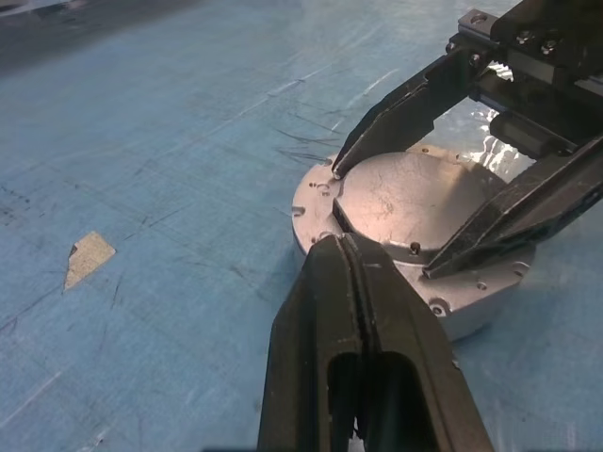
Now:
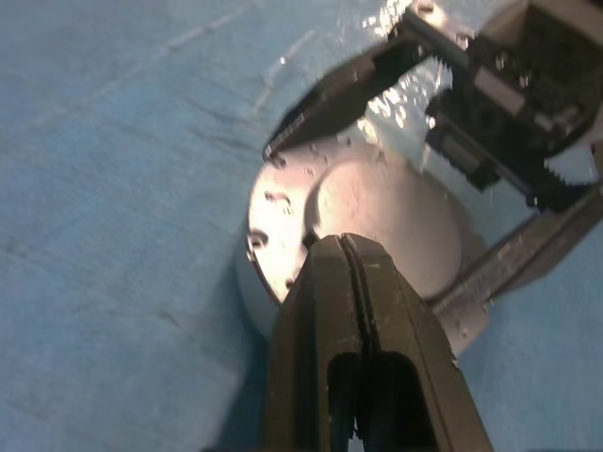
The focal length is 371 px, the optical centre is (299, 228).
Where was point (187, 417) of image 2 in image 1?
[236, 336]
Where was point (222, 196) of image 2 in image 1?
[291, 192]
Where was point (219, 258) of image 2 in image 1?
[280, 234]
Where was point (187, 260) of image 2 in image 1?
[256, 234]
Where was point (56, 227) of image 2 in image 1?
[172, 210]
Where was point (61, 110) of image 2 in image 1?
[188, 141]
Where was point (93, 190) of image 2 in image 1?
[200, 189]
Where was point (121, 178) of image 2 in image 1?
[219, 181]
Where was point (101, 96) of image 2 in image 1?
[215, 131]
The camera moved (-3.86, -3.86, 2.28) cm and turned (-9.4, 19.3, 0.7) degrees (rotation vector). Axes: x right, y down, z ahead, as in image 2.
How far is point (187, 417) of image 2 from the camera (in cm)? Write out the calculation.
Match in image 1: (236, 336)
Lens distortion: small
Corrected for the turn = (236, 336) rotated by (9.4, -19.3, -0.7) degrees = (100, 283)
Disparity in y = 283 - 417 = -134 px
Pixels from centre = 283 - 228 = 55 px
Depth = (focal length × move down - pixels from centre × move ahead) / disparity = (371 × (-3.86) - 55 × 2.28) / (-134) = (-1432.06 - 125.4) / (-134) = -1557.46 / (-134) = 11.6 cm
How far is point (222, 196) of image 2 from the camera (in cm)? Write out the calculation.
Match in image 1: (291, 192)
Lens distortion: small
Corrected for the turn = (291, 192) rotated by (9.4, -19.3, -0.7) degrees = (156, 125)
Disparity in y = 125 - 196 = -71 px
Pixels from centre = 125 - 228 = -103 px
Depth = (focal length × move down - pixels from centre × move ahead) / disparity = (371 × (-3.86) - (-103) × 2.28) / (-71) = (-1432.06 - (-234.84)) / (-71) = -1197.22 / (-71) = 16.9 cm
